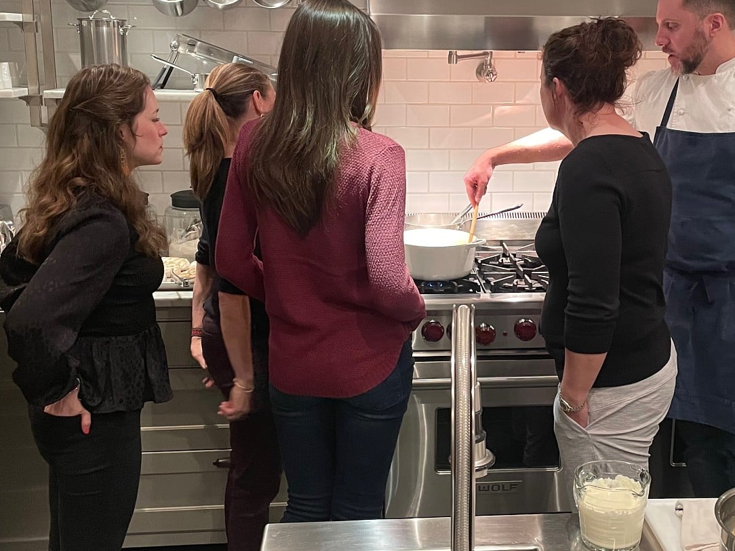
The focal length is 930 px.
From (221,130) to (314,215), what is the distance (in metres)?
0.52

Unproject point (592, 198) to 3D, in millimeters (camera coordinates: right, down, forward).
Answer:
(465, -158, 1870)

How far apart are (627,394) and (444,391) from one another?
1.01 m

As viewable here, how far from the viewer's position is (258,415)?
8.62ft

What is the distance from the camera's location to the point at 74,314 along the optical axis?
2.02 metres

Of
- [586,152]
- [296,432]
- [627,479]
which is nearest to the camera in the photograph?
[627,479]

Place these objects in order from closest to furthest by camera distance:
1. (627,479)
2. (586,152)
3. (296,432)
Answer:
1. (627,479)
2. (586,152)
3. (296,432)

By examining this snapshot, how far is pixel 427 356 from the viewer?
295cm

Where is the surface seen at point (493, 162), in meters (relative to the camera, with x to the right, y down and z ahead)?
(0.42, -0.38, 3.05)

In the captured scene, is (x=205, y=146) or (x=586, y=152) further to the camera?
(x=205, y=146)

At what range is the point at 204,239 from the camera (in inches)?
99.8

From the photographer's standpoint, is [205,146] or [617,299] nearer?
[617,299]

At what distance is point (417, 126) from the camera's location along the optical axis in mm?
3606

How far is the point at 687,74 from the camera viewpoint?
2360 mm

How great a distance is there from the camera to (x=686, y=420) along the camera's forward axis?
2.47 metres

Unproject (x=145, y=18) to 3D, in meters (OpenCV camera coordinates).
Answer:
(-0.82, -0.95, 3.52)

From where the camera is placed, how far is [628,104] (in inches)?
93.6

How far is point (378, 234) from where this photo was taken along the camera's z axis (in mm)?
2008

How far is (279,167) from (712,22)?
3.83 feet

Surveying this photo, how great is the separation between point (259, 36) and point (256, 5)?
0.37ft

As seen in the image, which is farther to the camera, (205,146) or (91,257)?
(205,146)

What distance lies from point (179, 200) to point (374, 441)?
1.50 metres

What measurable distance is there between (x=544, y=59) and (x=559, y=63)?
70 millimetres
